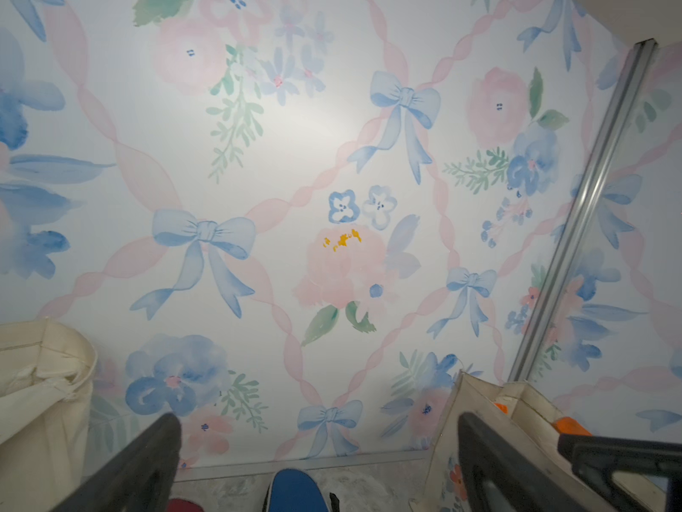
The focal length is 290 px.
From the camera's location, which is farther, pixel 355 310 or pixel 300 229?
pixel 355 310

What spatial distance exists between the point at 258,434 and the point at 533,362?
0.681 m

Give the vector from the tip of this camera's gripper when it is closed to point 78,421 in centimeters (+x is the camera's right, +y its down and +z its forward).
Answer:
(-27.1, 11.2, 18.5)

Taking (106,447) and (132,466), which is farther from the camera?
(106,447)

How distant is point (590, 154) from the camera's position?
72.2cm

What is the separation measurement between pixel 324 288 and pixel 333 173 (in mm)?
187

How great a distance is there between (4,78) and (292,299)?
43.1cm

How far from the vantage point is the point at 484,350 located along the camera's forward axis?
720 millimetres

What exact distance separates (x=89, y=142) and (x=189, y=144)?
0.370 feet

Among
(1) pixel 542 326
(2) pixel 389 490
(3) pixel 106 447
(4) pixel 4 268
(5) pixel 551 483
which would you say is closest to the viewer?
(5) pixel 551 483

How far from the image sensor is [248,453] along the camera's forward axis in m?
0.506

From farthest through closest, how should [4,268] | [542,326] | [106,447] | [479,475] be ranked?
1. [542,326]
2. [106,447]
3. [4,268]
4. [479,475]

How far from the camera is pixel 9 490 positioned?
0.736ft

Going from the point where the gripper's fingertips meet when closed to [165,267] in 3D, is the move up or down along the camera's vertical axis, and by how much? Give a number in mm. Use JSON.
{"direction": "up", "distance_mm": 37}

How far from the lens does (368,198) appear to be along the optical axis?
0.513 meters

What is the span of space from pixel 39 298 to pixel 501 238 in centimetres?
81.8

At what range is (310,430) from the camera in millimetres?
555

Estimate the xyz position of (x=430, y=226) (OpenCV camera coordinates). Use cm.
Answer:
(17.3, -5.3, 58.2)

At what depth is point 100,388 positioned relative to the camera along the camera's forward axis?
388 mm

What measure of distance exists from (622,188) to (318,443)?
83.1 cm

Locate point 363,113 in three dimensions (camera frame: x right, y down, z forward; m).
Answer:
(0.035, -0.218, 0.478)

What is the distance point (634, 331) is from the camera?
2.035ft

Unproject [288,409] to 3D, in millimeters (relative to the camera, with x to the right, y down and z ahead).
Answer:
(-101, 269, 525)

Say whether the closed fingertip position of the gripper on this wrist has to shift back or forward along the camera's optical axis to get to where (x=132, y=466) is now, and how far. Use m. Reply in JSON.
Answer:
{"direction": "back", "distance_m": 0.028}

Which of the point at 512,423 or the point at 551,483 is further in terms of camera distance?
the point at 512,423

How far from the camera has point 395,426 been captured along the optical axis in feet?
2.124

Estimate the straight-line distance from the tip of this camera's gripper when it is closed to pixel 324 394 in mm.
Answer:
502
